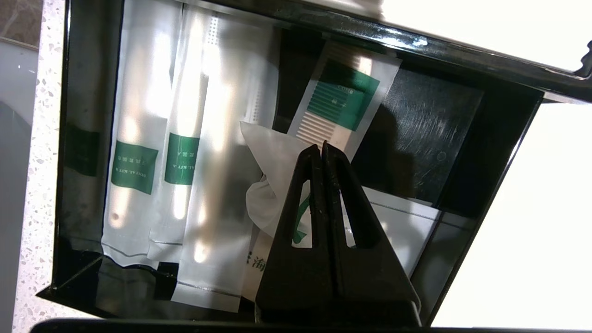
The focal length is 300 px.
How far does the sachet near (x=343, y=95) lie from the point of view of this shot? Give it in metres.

0.155

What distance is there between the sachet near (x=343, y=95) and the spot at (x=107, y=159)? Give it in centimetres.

14.4

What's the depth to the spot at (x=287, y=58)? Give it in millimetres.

160

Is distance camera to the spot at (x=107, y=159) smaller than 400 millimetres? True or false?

true

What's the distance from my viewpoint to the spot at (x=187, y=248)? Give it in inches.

7.3

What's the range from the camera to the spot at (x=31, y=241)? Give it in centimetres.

21.3

